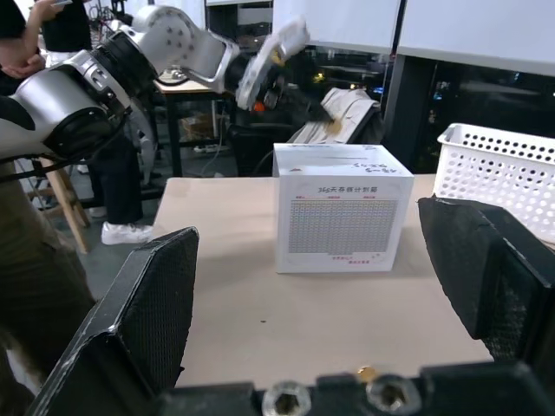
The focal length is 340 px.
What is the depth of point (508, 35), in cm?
81.6
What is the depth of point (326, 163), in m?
0.435
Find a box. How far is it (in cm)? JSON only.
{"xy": [342, 198], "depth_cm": 41.3}
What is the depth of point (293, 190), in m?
0.414
